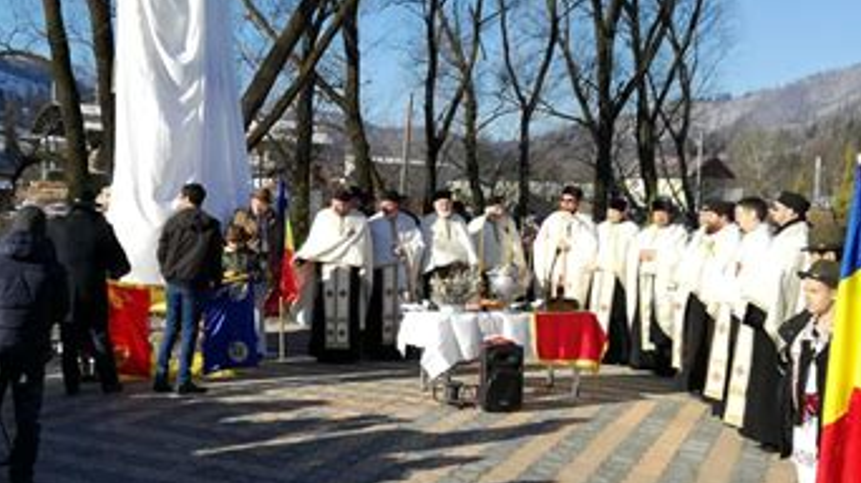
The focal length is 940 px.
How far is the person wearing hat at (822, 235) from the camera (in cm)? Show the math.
Edges: (823, 210), (823, 258)
Physical size: about 29.7 cm
Size in the image = 258 - 210 = 48 px
Depth = focal length * physical size / size in the image = 940 * 29.7 / 48 = 581.6 cm
